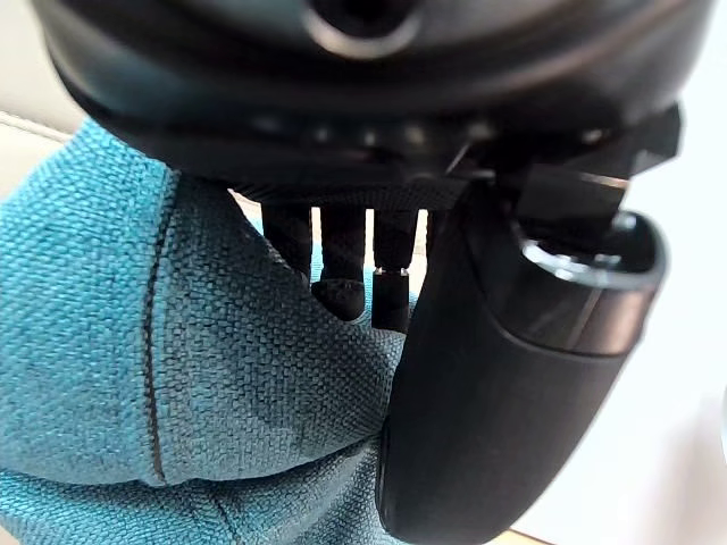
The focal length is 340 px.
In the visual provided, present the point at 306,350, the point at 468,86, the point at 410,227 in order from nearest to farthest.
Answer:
1. the point at 468,86
2. the point at 306,350
3. the point at 410,227

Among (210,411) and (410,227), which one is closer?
(210,411)

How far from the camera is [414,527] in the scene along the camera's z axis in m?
0.071

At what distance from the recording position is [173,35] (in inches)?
1.47

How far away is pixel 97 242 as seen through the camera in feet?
0.185

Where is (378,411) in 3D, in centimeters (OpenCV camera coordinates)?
(0.0, 2.7, 7.6)

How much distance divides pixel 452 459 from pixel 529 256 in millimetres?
38

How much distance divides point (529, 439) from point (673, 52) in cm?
5.6

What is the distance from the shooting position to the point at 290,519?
0.081 meters

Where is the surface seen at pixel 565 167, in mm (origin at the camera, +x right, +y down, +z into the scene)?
(26, -17, 47)

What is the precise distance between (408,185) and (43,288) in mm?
63

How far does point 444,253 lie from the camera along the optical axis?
0.182ft

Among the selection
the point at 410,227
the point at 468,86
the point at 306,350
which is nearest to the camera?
the point at 468,86

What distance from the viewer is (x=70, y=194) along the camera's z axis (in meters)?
0.057

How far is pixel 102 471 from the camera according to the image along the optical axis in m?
0.062

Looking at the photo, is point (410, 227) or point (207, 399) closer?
point (207, 399)

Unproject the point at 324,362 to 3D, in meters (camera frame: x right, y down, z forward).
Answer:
(-0.010, 0.014, 0.067)

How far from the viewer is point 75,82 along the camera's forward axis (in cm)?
4.4

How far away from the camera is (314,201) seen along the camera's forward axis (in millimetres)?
67

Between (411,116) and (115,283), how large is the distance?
5.4 centimetres

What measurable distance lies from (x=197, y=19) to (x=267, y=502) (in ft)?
0.293
